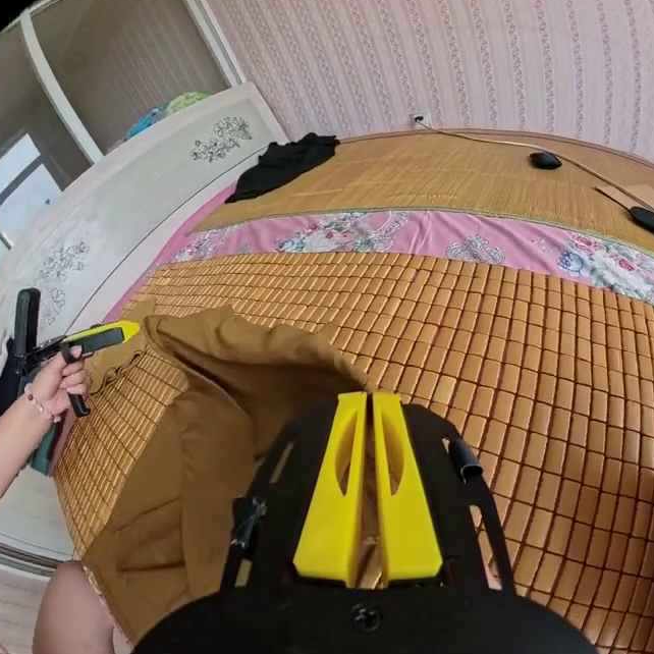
For this image, is the camera closer to the surface at (209, 206) or not, when compared with the surface at (138, 360)?
No

Would the surface at (126, 471) be farther from the viewpoint than the surface at (480, 178)?
No

Could you estimate how far the surface at (135, 541) is from the camera, in cm? Round it.
28 centimetres

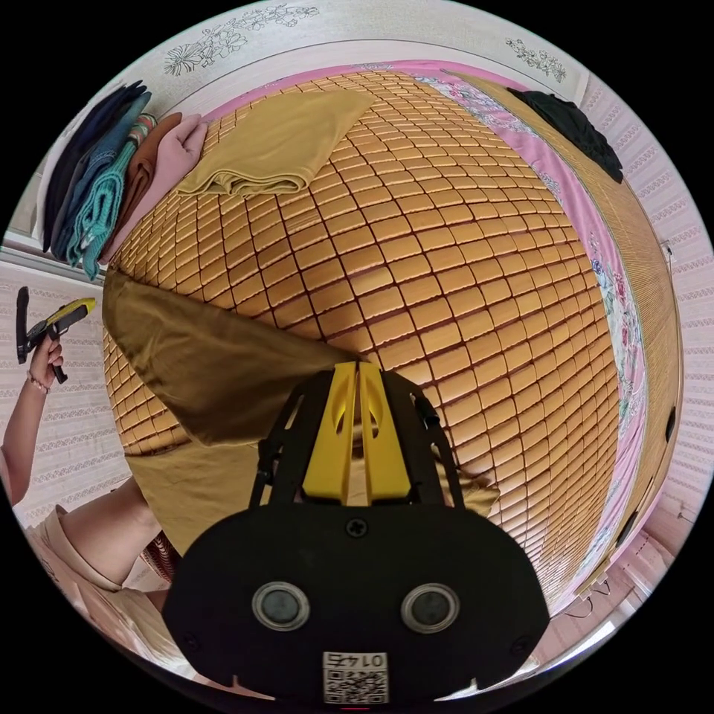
Could you estimate how far the surface at (319, 352) is from the camera, in cm? Round it.
17 centimetres

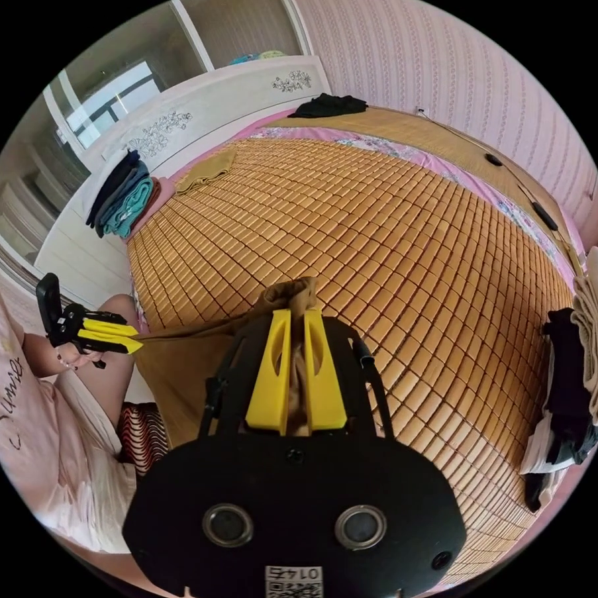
Could you estimate how far the surface at (227, 190) is from the camera, in cm? Round it.
46 centimetres

